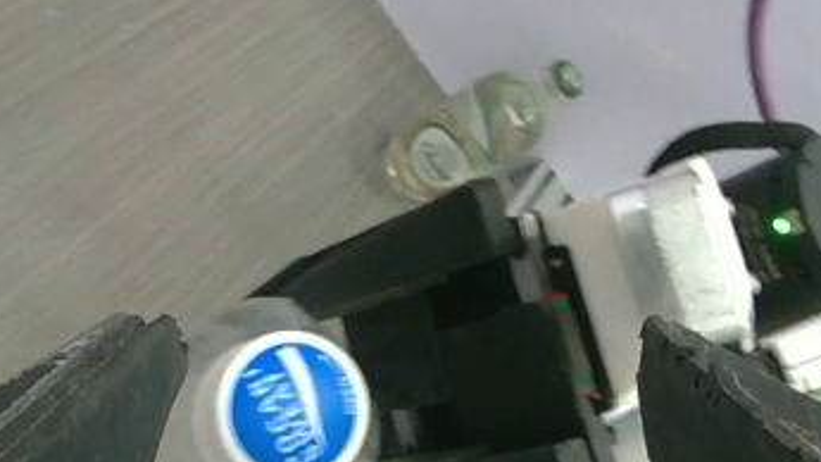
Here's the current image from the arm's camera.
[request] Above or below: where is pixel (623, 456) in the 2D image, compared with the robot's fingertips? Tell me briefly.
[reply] In the 2D image, pixel (623, 456) is below the robot's fingertips.
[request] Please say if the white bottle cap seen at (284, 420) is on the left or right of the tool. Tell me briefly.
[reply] Left.
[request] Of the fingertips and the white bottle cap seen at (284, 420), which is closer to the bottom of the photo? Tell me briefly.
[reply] The white bottle cap seen at (284, 420) is nearer the bottom of the photo than the fingertips.
